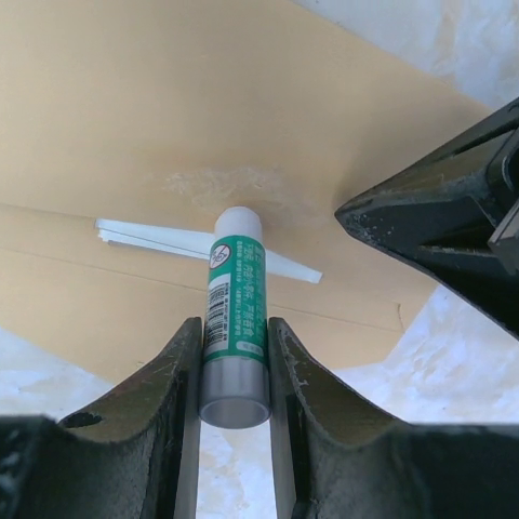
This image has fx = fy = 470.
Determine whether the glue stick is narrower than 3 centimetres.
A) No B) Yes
B)
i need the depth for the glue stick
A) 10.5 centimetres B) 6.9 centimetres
A)
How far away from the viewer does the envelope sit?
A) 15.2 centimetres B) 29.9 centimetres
A)
